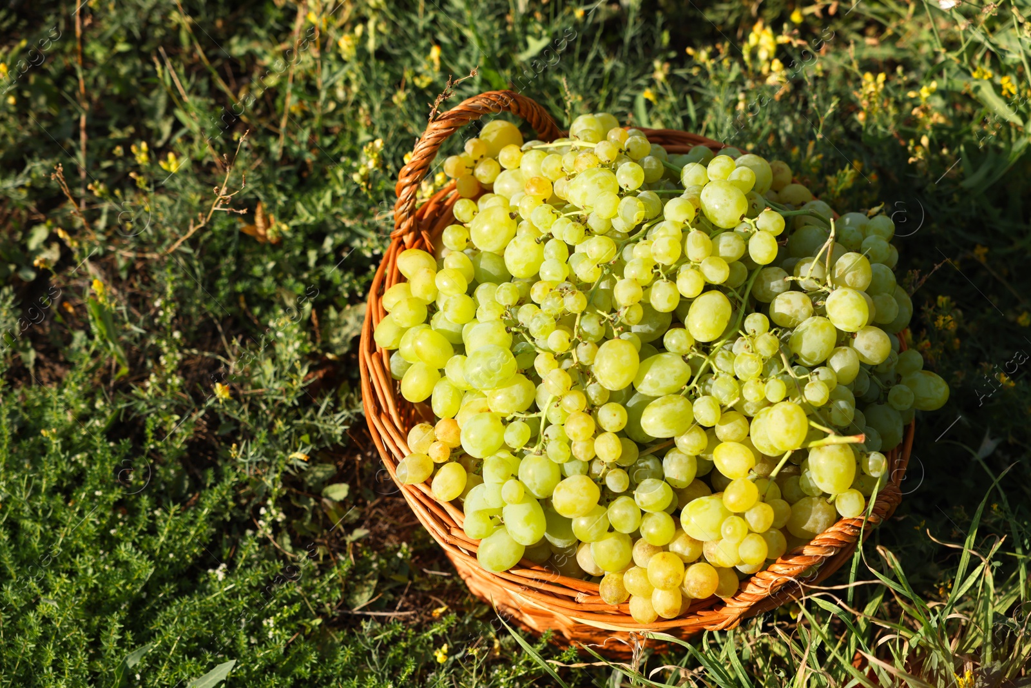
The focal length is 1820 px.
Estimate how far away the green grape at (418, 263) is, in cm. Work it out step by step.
Endpoints: (398, 268), (432, 256)
Real size ~ 2.1 cm
Size in the image = sqrt((432 - 398)**2 + (268 - 256)**2) = 36 px
Distance = focal length * real size / size in the image = 1820 * 2.1 / 36 = 106.2 cm
